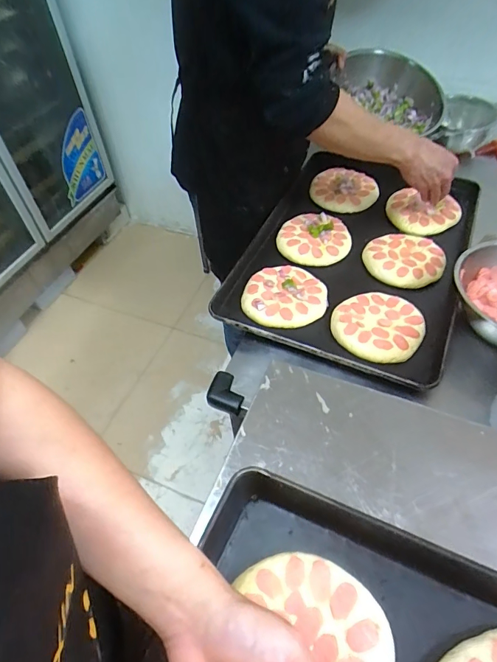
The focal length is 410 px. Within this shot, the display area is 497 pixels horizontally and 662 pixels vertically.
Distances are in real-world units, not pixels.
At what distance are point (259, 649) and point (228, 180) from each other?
35.07 inches

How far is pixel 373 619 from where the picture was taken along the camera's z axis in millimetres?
358

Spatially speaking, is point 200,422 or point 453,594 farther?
point 200,422

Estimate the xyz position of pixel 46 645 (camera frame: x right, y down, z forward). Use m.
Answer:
(-0.091, 0.141, 0.185)

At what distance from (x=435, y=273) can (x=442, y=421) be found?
39.3cm

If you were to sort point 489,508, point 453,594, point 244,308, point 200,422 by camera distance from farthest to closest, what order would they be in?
point 200,422, point 244,308, point 489,508, point 453,594

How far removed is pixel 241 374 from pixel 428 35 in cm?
118.0

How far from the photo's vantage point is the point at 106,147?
1.954 m

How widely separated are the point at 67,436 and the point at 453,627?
0.373 metres

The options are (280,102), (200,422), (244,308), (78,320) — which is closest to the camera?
(280,102)

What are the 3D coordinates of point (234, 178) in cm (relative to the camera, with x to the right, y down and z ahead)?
(-3.1, -35.1, 94.2)

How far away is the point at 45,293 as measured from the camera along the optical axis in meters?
1.834

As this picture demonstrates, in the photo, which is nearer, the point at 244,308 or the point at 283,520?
the point at 283,520

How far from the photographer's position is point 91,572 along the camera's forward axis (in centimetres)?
26.9

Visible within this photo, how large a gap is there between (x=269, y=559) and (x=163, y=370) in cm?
131.1

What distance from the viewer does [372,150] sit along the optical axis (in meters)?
0.739

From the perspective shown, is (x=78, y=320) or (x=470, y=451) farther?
(x=78, y=320)

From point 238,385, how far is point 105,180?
161.0cm

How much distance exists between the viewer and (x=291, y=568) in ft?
1.251

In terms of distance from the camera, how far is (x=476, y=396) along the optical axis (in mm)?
649

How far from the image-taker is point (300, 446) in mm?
481

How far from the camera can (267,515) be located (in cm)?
43.1

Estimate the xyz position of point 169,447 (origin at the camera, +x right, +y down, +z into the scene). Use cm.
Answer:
(-27.7, 40.6, 143.6)
